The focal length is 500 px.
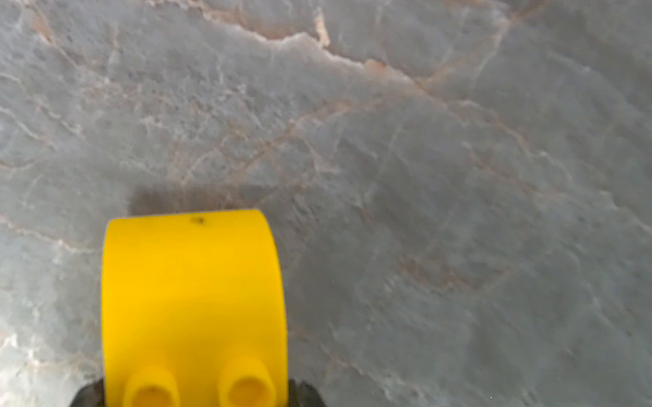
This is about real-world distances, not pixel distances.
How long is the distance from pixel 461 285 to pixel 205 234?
0.208 ft

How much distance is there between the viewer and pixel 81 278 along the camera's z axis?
0.10 meters

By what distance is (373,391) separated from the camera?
0.13 meters

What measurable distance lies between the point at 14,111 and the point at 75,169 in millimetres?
17

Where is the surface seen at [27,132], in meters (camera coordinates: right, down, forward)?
(-0.061, -0.013, 0.091)

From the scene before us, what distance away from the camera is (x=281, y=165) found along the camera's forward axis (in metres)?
0.11

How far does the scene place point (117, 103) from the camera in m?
0.10

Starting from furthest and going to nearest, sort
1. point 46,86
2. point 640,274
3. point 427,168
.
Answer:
1. point 640,274
2. point 427,168
3. point 46,86

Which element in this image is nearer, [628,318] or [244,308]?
[244,308]

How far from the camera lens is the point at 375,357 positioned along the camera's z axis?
126 millimetres

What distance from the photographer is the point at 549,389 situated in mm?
141

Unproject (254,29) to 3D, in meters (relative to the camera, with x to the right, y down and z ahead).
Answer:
(-0.015, -0.034, 0.102)

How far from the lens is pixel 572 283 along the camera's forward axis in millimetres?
138

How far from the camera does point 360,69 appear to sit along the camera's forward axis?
111 mm

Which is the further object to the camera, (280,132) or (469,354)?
(469,354)

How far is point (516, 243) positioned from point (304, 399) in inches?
2.52

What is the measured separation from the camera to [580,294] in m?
0.14

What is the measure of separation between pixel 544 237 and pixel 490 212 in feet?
0.05

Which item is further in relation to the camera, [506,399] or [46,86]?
[506,399]

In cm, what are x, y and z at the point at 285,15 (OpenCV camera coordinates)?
(-0.9, -3.7, 10.3)

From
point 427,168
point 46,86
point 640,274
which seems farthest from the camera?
point 640,274

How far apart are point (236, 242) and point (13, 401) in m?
0.06

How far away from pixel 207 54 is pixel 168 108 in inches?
0.53
